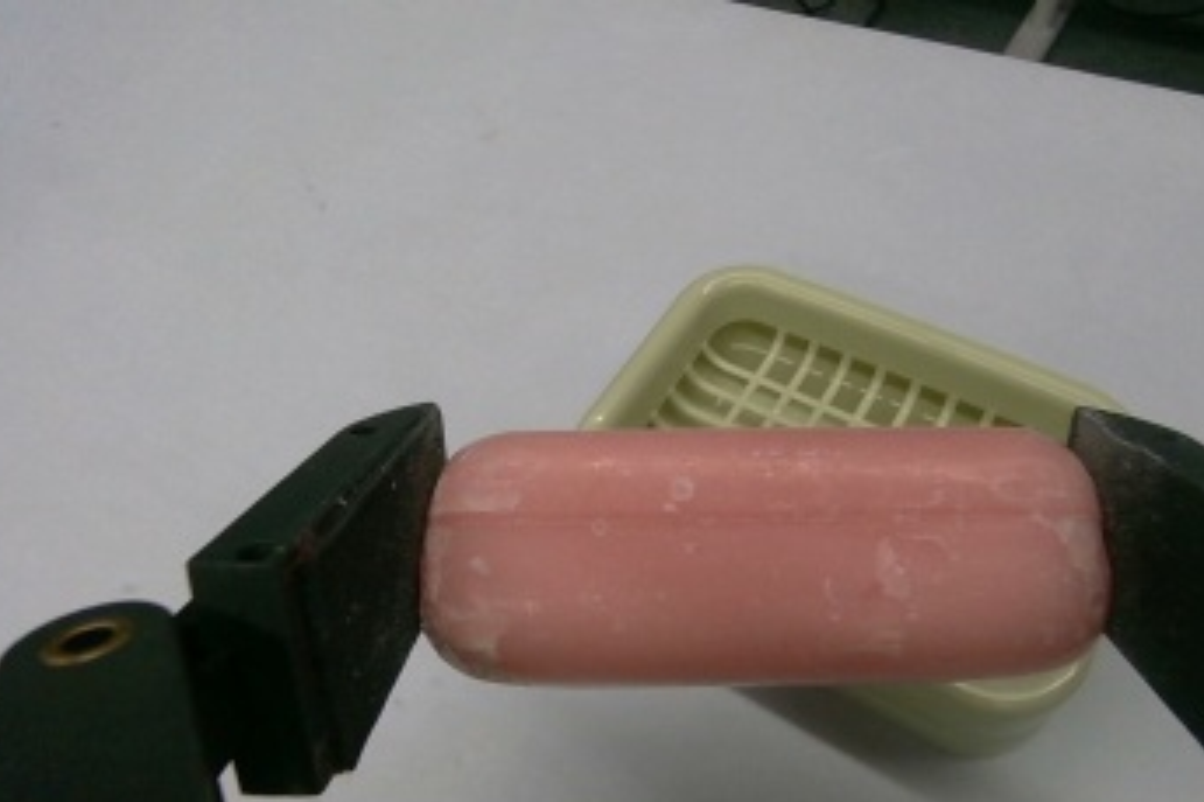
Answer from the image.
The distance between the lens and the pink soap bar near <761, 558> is 81 millimetres.
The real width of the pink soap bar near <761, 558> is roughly 27 millimetres.
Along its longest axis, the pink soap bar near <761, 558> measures 75 millimetres.
